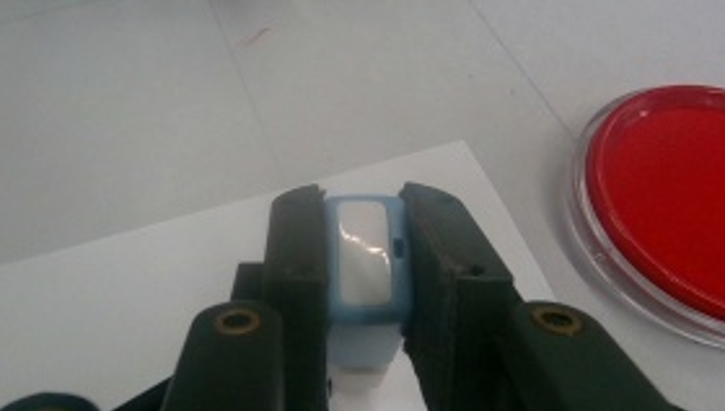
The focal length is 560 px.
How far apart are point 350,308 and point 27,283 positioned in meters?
0.108

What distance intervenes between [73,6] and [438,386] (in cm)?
19.7

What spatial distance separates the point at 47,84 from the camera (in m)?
0.181

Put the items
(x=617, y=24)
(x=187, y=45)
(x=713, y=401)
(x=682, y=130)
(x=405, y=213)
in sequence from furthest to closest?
(x=617, y=24), (x=187, y=45), (x=682, y=130), (x=713, y=401), (x=405, y=213)

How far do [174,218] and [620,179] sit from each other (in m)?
0.126

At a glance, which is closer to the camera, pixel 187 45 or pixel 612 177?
pixel 612 177

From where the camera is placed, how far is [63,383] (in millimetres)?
135

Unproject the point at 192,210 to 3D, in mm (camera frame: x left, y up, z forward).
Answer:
(50, -2, 162)

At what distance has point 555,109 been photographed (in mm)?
192

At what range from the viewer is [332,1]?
211mm

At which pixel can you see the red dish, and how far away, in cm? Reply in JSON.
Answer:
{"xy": [723, 208], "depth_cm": 16.1}

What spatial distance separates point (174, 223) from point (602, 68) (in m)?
0.154

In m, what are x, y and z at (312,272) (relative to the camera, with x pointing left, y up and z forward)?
(0.007, -0.009, 0.076)

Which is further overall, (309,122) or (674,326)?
(309,122)

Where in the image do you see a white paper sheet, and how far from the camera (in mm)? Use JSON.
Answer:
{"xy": [112, 306], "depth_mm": 146}

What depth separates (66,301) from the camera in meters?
0.145

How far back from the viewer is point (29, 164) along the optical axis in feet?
0.542

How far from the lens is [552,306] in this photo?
7.6 centimetres

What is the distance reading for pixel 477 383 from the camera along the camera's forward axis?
7.8 cm
